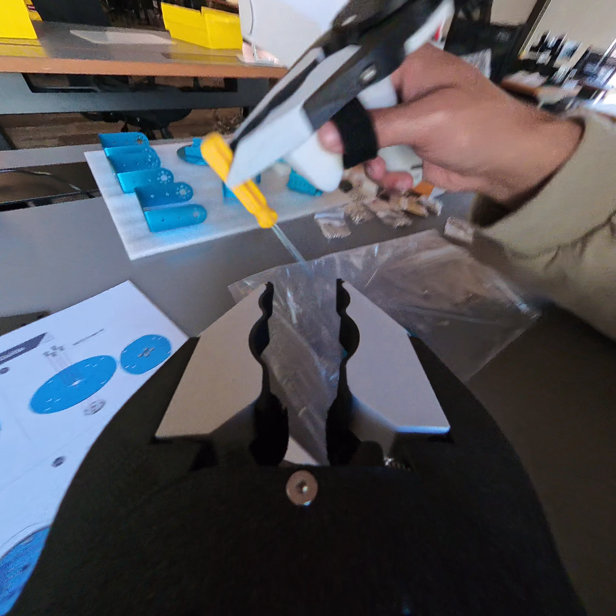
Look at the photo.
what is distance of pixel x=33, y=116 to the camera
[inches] Roughly 89.5 in from the viewpoint.
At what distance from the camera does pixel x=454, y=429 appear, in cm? About 6.4 cm.
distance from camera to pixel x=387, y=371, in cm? Roughly 8.0 cm from the viewpoint.
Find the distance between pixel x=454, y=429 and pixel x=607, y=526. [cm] That's roughly 22.2 cm.
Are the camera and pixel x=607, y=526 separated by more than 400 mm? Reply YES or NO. NO.
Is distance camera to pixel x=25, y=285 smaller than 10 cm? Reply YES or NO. NO.
